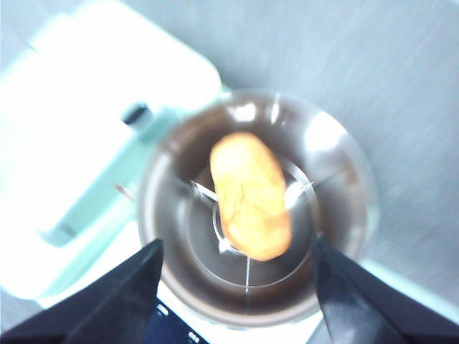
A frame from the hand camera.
The orange-brown wrinkled potato — real length? Answer in cm. I'd put the orange-brown wrinkled potato at 9.1 cm.
Any idea how wide the orange-brown wrinkled potato is? Answer in cm. That'd be about 4.7 cm.
